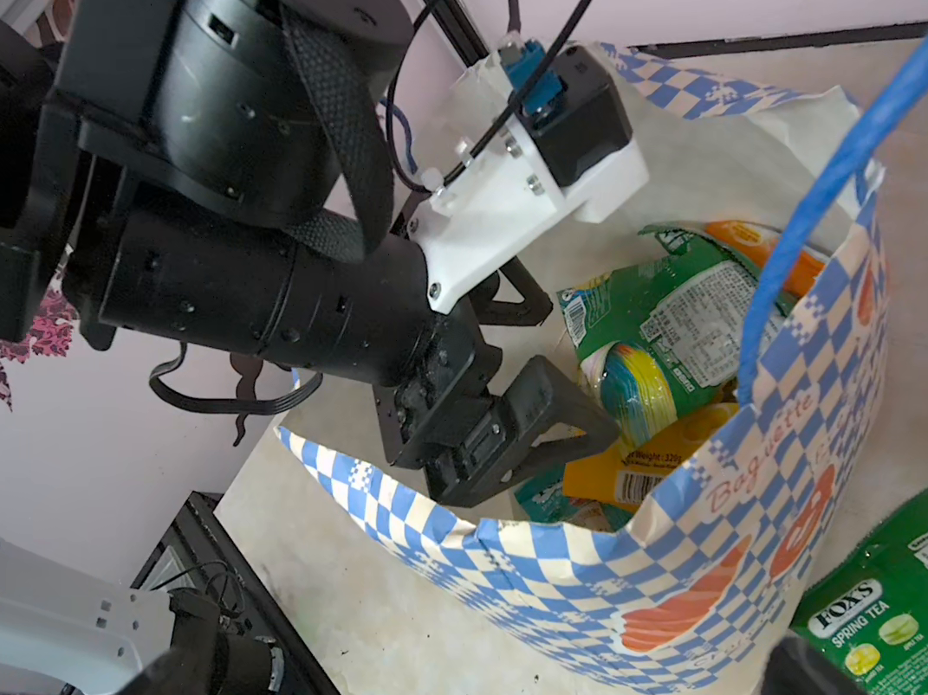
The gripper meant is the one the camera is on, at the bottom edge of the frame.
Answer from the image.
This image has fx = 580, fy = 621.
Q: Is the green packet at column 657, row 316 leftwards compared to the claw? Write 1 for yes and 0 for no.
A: 0
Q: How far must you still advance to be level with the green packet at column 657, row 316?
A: approximately 27.6 cm
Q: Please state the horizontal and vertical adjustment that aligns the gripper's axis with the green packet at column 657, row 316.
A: right: 10.7 cm and down: 5.9 cm
